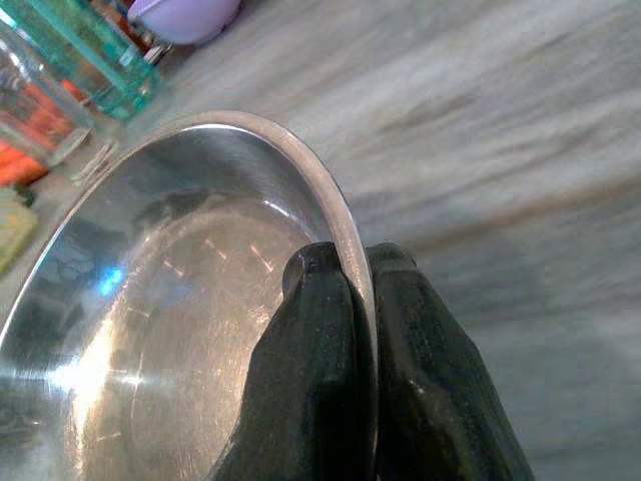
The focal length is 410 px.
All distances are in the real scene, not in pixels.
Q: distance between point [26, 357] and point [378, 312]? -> 15.9 cm
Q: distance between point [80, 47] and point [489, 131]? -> 38.9 cm
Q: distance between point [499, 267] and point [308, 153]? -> 6.0 cm
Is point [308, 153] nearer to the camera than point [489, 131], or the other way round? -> point [308, 153]
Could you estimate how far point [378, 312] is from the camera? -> 7.1 cm
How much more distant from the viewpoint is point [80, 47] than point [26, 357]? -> 21.3 cm
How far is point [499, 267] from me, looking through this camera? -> 11.0 cm
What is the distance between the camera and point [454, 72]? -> 16.4 cm
